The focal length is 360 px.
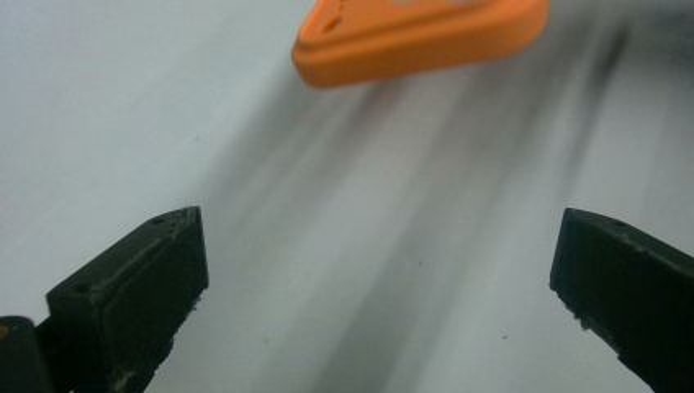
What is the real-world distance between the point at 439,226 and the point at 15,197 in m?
0.197

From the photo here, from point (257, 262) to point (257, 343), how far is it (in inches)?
1.31

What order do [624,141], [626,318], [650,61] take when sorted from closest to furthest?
1. [626,318]
2. [624,141]
3. [650,61]

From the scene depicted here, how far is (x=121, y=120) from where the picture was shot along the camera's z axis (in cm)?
18.3

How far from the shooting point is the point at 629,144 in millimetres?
198

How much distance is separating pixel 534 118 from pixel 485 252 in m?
0.090

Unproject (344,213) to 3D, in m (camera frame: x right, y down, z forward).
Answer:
(-0.001, 0.008, 0.170)

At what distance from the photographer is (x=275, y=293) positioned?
0.499 ft

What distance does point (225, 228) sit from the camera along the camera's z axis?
163 millimetres

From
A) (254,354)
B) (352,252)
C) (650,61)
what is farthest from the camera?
(650,61)

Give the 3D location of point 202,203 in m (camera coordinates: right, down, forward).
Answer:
(-0.068, 0.003, 0.167)

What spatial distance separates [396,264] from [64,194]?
158mm

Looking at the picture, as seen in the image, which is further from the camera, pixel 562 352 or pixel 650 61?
pixel 650 61

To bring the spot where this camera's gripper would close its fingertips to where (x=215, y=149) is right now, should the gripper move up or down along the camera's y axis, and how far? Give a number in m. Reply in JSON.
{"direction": "up", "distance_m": 0.031}

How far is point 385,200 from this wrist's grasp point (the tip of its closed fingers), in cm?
6.2

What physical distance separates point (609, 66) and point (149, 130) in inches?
10.80

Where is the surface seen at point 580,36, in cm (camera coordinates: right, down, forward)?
(15.3, -10.5, 23.2)

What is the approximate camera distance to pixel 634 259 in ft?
0.224

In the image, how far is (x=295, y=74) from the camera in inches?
8.01

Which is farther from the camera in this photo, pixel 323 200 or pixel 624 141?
pixel 624 141

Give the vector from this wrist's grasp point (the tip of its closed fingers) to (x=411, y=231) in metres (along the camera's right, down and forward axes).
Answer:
(0.021, 0.009, 0.055)

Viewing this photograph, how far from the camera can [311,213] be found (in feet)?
0.553

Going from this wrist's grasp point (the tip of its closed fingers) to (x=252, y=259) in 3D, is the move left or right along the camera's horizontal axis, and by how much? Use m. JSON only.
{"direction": "left", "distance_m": 0.051}

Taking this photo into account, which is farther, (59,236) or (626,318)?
(59,236)

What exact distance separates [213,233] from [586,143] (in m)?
0.203

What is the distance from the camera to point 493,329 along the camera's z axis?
0.152m

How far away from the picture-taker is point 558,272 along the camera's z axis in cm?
8.6
